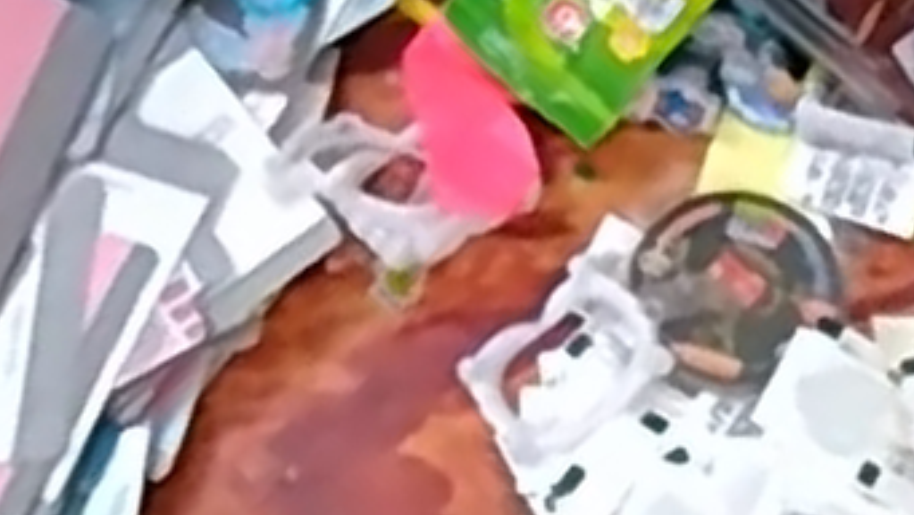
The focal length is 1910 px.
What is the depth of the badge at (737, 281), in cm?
41.2
